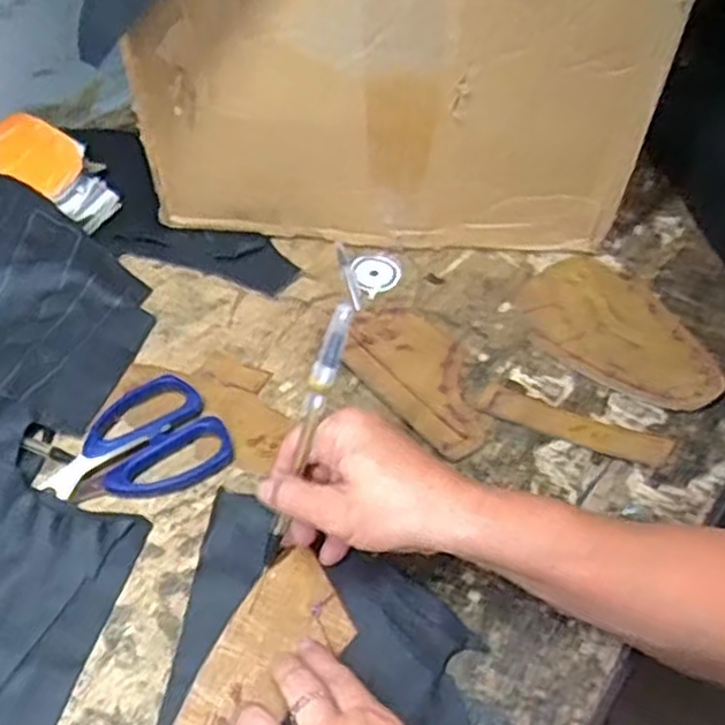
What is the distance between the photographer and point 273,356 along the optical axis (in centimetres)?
54.8

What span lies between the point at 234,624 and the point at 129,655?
0.06 m

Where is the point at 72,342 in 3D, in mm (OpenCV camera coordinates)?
(-196, -12, 534)

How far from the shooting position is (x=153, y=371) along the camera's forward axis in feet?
1.76

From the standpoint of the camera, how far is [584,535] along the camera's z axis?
1.197ft

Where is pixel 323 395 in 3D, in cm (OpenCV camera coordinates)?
(-2.0, 1.7, 39.3)

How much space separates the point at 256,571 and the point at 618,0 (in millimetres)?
383

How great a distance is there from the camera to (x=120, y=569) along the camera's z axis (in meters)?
0.43

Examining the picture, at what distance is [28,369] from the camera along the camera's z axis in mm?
516

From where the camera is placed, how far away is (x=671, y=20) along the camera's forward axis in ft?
1.62

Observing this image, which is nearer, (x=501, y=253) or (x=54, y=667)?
(x=54, y=667)

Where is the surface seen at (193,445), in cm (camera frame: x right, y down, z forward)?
(-10.7, 5.3, 49.7)

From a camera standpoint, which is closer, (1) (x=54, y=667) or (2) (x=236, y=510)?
(1) (x=54, y=667)

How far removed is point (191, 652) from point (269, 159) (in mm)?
334

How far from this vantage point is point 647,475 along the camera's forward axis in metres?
0.48

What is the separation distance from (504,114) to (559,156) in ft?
0.18

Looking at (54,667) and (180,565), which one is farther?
(180,565)

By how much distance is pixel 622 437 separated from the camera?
500 millimetres

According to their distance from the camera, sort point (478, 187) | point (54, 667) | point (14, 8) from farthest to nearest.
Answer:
point (14, 8) > point (478, 187) > point (54, 667)

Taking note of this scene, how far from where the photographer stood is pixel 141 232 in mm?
632

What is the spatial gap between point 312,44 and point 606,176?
0.737ft

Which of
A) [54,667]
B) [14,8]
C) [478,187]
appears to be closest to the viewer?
[54,667]

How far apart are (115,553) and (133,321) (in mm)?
188
